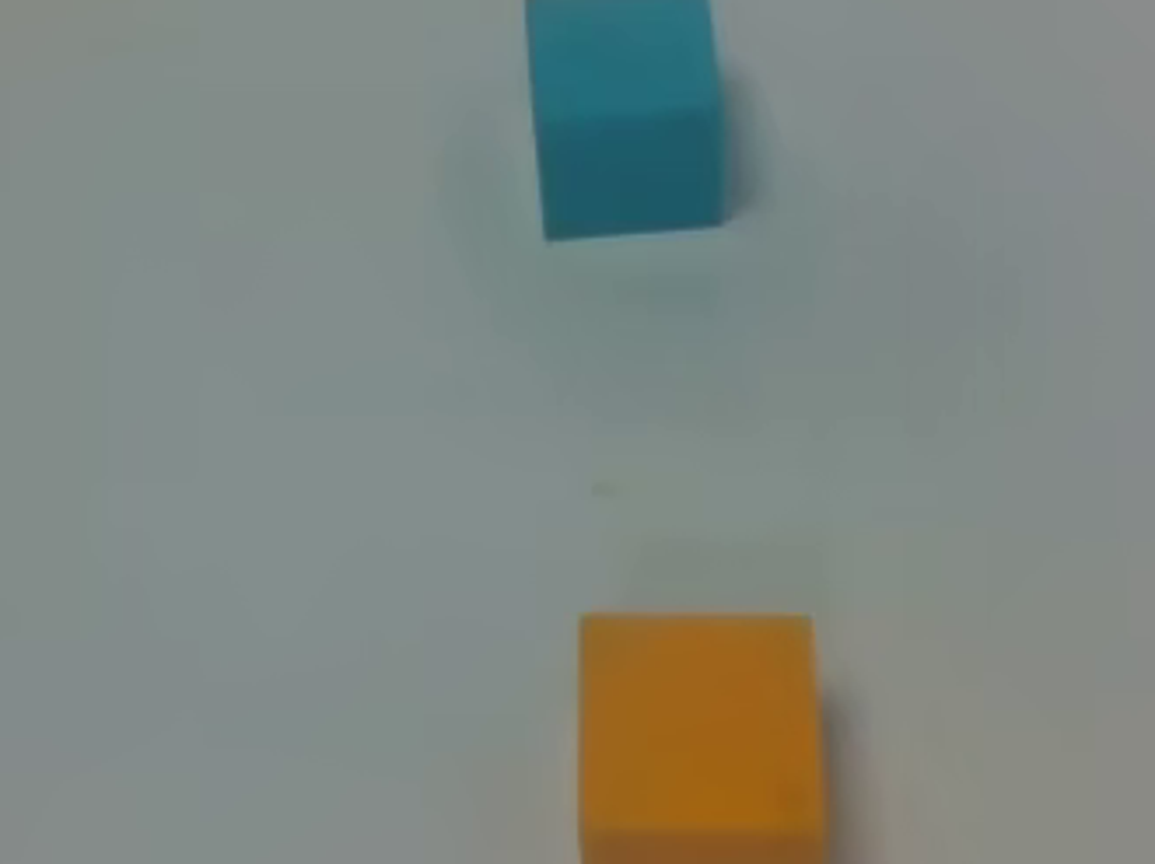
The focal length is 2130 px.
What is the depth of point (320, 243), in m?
0.472
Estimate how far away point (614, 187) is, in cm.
45.9
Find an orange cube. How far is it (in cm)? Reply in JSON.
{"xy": [701, 760], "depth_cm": 34.7}
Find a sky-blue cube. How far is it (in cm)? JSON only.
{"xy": [624, 103], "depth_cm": 44.3}
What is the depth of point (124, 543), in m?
0.423
